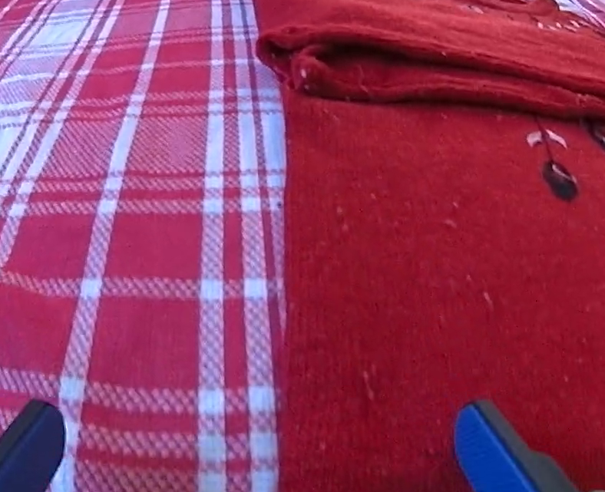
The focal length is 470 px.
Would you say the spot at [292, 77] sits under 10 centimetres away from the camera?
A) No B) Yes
A

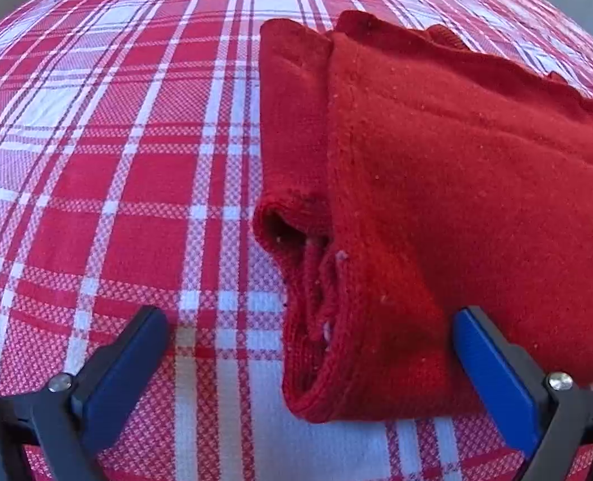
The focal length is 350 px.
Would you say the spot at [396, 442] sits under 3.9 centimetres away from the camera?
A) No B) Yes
A

